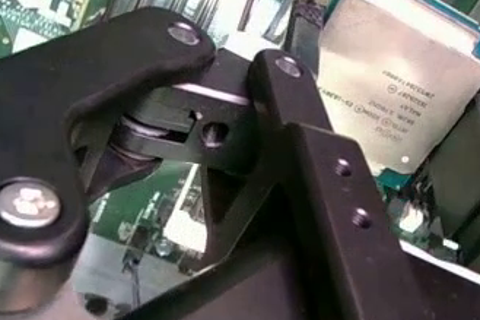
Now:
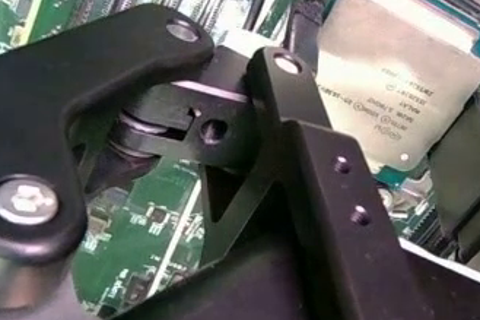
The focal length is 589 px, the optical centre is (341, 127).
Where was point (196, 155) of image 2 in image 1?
on the gripper
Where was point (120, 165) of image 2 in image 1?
on the gripper
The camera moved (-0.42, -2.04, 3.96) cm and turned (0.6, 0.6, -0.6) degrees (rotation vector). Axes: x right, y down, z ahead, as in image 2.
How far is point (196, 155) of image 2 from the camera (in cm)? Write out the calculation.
Same point in image 1: it moves with the camera, so can't triangulate
Depth by eye: about 10.4 cm
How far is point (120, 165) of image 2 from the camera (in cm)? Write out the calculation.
Same point in image 1: it moves with the camera, so can't triangulate
Depth by eye: about 9.8 cm
